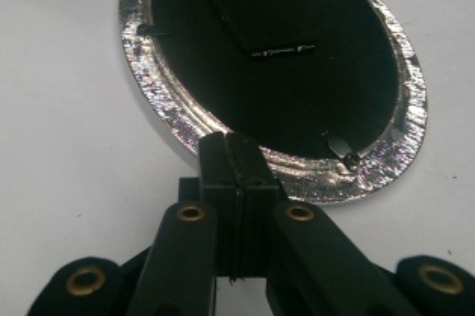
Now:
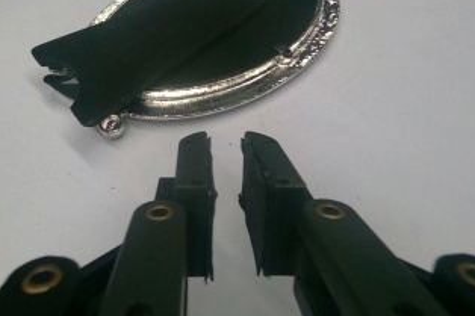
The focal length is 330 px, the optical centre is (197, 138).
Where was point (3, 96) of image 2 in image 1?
[90, 132]
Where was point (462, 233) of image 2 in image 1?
out of view
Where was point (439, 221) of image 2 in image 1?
out of view
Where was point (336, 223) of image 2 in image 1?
on the gripper
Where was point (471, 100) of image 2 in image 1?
out of view
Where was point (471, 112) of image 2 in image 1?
out of view
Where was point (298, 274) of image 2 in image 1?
on the gripper
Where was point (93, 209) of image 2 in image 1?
out of view
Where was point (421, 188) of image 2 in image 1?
out of view
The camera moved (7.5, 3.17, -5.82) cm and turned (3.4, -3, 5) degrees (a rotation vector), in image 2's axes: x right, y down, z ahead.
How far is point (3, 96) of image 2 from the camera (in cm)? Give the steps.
Match in image 1: (90, 132)
Lens distortion: small
Corrected for the turn = (90, 132) rotated by (-3.4, 3, -5) degrees = (109, 160)
Parallax in x = 109 - 3 = 106 px
Pixels from centre = 109 - 197 = -88 px
Depth = (focal length · move right - pixels from centre · move ahead) / parallax = (330 · 7.5 - (-88) · (-5.82)) / 106 = (2475 - 512.16) / 106 = 1962.84 / 106 = 18.5 cm
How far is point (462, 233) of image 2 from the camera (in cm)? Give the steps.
Match in image 1: out of view, so can't triangulate
Depth by eye ≈ 13.0 cm
